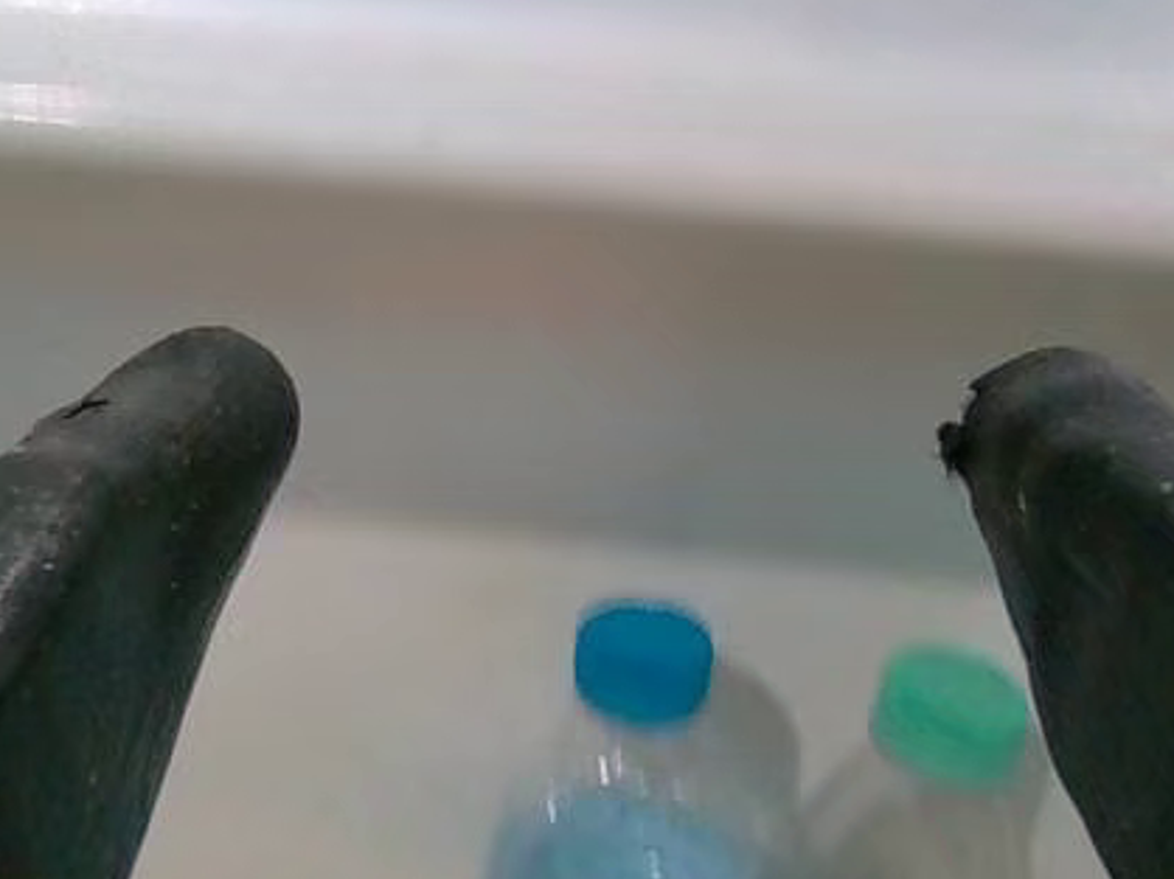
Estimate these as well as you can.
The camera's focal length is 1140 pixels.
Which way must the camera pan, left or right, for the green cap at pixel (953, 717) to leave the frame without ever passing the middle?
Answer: left
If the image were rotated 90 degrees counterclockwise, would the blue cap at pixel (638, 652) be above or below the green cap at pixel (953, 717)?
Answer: below
